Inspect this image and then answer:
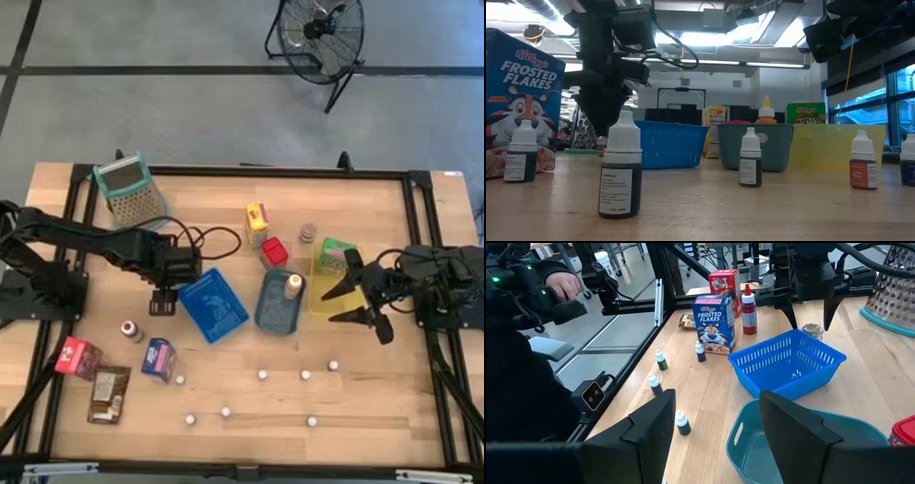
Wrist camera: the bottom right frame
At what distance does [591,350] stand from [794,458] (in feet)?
8.62

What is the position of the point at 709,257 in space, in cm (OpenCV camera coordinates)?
(9.3, -97.3, 200.7)

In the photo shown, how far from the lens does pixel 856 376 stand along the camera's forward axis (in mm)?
369

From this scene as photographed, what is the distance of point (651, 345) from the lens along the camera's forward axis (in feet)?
1.92

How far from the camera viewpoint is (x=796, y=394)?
13.52 inches

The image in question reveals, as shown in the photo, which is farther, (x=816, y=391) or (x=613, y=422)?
(x=613, y=422)

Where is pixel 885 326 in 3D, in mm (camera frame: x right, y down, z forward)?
(387, -75, 449)

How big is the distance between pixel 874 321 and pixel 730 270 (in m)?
0.35

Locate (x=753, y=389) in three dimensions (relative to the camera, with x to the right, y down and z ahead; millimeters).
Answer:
(85, 43, 345)

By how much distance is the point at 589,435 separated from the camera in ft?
1.26

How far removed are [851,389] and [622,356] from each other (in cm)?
207.4

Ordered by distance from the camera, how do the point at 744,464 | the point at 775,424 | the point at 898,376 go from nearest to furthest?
1. the point at 775,424
2. the point at 744,464
3. the point at 898,376

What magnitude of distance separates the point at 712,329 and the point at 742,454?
0.847 feet

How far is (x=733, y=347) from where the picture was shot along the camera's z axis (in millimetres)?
490

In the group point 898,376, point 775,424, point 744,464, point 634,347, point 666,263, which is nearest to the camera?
point 775,424

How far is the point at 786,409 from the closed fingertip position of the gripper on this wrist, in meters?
0.04

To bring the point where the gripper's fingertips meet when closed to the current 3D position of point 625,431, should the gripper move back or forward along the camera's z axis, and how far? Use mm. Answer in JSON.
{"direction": "back", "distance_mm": 45}

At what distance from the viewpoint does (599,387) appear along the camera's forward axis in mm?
421

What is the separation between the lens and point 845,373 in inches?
14.89

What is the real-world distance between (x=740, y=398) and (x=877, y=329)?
1.117ft

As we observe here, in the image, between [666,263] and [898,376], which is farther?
[666,263]

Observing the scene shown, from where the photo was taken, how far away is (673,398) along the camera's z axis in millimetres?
99

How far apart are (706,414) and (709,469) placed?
95 millimetres

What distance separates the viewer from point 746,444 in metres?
0.30

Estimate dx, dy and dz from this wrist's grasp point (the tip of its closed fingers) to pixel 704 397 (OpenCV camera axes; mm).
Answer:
(-2, 45, 291)

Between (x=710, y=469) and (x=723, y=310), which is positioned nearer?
(x=710, y=469)

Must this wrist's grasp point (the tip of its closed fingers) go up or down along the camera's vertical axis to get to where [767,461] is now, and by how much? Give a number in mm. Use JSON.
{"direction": "down", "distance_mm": 111}
